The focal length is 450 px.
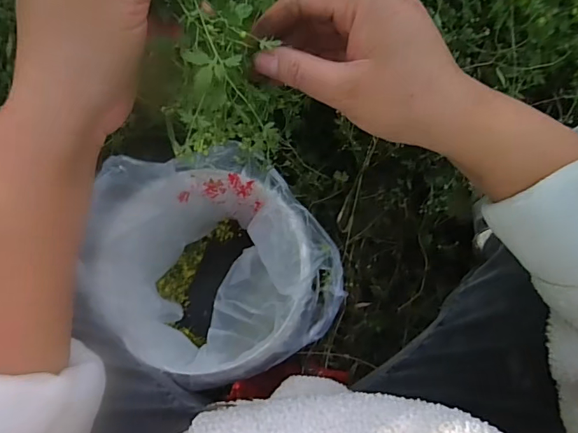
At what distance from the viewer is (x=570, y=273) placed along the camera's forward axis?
0.24 m

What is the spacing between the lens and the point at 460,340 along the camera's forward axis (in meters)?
0.39

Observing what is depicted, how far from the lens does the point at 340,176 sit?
62.3 centimetres

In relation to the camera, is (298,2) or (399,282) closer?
(298,2)

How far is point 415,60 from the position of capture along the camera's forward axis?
214mm

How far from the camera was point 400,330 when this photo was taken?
2.108 ft

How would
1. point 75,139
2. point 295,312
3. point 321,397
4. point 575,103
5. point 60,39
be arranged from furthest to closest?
1. point 575,103
2. point 295,312
3. point 321,397
4. point 75,139
5. point 60,39

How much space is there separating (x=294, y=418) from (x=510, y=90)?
523 mm

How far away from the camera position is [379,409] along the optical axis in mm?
225

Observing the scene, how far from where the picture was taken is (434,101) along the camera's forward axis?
0.21 metres

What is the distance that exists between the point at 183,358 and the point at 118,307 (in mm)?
86

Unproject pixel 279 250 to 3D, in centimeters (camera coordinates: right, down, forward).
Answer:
(-1.0, 3.6, 47.7)

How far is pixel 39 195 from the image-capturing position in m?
0.21

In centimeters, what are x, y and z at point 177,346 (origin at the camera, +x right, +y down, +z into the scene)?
(-12.1, 14.1, 48.9)

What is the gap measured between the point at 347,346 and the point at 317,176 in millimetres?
242

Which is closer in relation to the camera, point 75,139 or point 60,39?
point 60,39

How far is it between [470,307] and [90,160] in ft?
1.05

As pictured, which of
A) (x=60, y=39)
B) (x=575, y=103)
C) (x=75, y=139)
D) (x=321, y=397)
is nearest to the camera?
(x=60, y=39)

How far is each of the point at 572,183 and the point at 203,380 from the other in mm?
376

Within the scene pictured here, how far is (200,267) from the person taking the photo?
2.195ft

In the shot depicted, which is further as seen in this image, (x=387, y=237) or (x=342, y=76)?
(x=387, y=237)

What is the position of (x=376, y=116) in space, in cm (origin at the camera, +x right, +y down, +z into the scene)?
(4.4, -5.0, 22.5)

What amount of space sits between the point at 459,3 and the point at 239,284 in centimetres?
41.3
